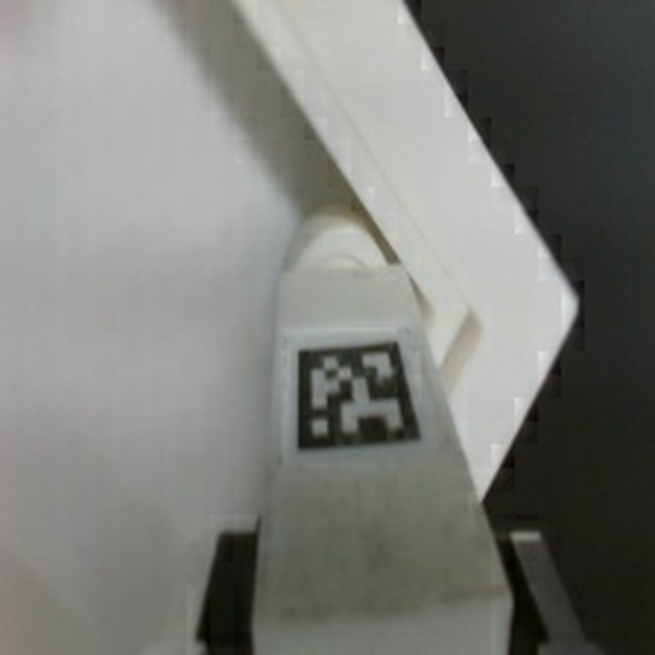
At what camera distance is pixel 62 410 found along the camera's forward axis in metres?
0.15

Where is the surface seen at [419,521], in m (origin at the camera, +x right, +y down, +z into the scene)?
(0.013, 0.017, 0.068)

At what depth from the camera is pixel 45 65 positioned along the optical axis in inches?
5.27

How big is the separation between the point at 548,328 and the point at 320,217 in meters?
0.07

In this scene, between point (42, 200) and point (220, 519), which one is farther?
point (220, 519)

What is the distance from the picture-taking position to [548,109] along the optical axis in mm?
150

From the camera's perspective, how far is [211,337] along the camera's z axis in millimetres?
150

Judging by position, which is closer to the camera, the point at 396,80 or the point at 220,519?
the point at 396,80

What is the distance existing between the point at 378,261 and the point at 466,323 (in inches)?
1.03

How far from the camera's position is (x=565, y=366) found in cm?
16.4

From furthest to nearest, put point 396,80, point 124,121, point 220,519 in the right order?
point 220,519 → point 124,121 → point 396,80

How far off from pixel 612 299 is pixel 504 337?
0.195 feet

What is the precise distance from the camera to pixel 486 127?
14.9cm

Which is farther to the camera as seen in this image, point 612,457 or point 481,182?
point 612,457

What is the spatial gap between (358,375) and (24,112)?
0.11m

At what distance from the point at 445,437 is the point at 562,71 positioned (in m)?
0.11

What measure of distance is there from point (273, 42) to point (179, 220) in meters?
0.05

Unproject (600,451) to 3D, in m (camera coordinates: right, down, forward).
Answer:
(0.098, 0.027, 0.170)

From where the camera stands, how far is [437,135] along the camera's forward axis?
120 millimetres

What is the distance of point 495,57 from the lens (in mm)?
146

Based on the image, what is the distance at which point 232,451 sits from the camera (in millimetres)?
157

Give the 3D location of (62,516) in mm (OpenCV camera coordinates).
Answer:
(-90, 37, 156)

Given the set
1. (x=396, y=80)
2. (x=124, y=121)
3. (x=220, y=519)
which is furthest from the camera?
(x=220, y=519)
